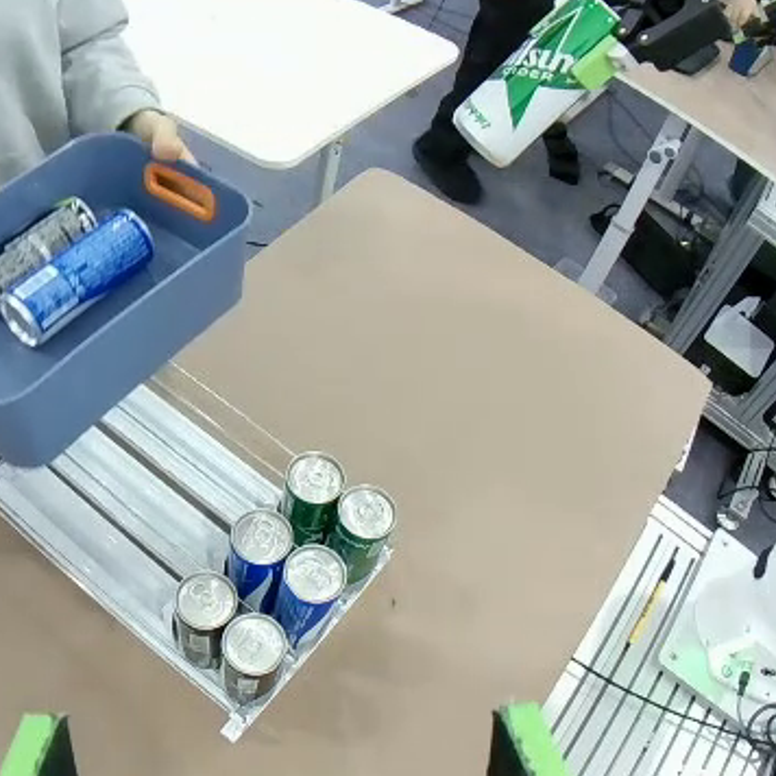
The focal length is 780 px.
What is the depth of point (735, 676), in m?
0.888
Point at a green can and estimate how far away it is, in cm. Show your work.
Position in the image: (365, 506)
Endpoints: (334, 527), (386, 541)
Span in pixels = sqrt((386 - 334)**2 + (541 - 527)**2) = 54 px
Real span ~ 4.7 cm
Depth = focal length * real span / span in pixels = 780 * 4.7 / 54 = 67.9 cm
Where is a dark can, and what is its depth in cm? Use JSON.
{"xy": [31, 249], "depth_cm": 61.6}
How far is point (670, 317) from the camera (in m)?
2.321
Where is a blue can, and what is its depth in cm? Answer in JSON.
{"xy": [114, 253], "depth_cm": 63.0}
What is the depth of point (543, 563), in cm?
82.4
